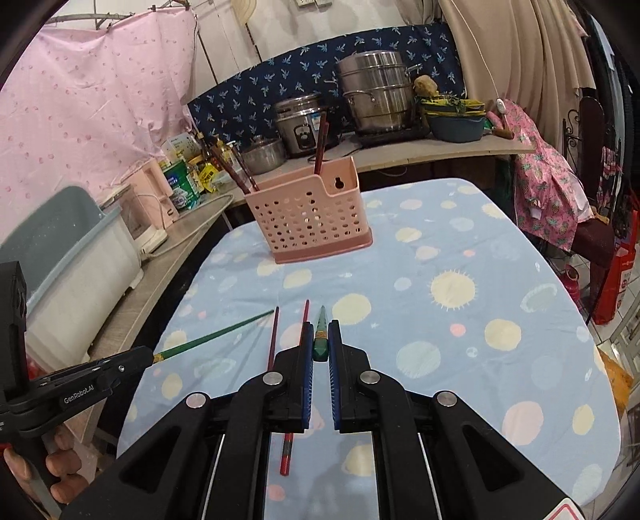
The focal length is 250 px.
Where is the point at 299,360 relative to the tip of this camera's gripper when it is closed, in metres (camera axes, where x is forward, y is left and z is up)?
(-0.042, 0.009, 0.003)

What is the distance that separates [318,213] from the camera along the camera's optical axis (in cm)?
38.9

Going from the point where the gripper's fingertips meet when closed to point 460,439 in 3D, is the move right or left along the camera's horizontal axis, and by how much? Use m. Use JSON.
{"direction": "right", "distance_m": 0.034}

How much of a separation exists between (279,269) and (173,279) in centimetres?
28.3

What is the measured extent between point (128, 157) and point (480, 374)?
1181 mm

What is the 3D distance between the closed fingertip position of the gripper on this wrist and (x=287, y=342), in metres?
0.20

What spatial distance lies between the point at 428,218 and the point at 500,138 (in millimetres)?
676

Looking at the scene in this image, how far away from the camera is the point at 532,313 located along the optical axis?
21.6 centimetres

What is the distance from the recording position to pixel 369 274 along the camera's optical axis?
36.6cm

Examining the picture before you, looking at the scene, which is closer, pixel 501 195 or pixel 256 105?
pixel 501 195

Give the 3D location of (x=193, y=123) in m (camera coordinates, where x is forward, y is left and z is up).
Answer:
(1.105, 0.739, 0.836)

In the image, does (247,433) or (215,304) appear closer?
(247,433)

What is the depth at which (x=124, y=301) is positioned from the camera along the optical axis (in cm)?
43.2

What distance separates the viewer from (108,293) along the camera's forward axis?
14.58 inches

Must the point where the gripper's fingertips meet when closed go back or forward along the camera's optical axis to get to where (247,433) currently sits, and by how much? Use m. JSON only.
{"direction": "back", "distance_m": 0.079}

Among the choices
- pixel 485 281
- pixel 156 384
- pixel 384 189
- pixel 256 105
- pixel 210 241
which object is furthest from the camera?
pixel 256 105

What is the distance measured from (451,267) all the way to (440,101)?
0.82 meters

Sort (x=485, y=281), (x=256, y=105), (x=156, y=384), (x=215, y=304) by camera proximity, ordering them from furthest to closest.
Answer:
(x=256, y=105) > (x=215, y=304) > (x=156, y=384) > (x=485, y=281)

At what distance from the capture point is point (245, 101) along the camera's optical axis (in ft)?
3.40

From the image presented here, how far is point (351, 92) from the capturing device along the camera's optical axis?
0.72m

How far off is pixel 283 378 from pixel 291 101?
1032 mm

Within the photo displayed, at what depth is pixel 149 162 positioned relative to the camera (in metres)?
0.61

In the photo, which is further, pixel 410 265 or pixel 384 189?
pixel 384 189

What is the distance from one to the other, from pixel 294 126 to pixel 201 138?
1.701ft

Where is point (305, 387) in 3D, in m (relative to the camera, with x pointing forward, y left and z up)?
(0.074, 0.005, -0.039)

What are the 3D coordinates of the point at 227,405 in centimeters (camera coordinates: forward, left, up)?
(6.6, 3.0, -4.3)

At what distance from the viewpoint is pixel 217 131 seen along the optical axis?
3.796 feet
